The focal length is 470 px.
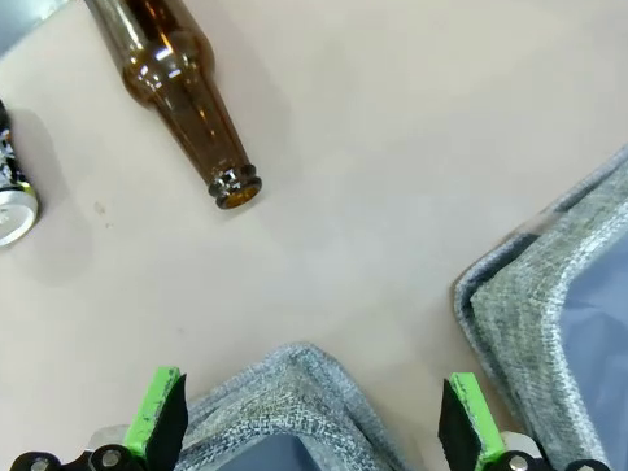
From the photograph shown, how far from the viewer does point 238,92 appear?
0.896ft

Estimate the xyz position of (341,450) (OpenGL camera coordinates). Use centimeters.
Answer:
(0.9, -6.4, -13.1)

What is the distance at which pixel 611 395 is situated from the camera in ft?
0.707

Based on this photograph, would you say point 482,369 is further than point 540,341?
Yes

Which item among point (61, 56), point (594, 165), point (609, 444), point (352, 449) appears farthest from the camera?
point (61, 56)

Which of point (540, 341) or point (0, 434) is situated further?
point (0, 434)

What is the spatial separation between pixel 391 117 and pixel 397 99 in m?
0.012

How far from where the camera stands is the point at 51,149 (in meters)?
0.281

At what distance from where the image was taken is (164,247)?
26.2 cm

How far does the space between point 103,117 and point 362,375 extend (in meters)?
0.227

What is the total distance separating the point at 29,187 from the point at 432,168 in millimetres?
242

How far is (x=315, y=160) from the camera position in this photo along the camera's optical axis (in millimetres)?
262

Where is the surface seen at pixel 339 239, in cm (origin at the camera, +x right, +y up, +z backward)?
(1.4, -0.2, -25.4)

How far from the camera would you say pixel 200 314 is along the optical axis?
254mm

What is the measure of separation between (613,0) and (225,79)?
0.283 meters

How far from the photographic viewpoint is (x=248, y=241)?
0.846ft

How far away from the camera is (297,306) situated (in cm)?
25.0
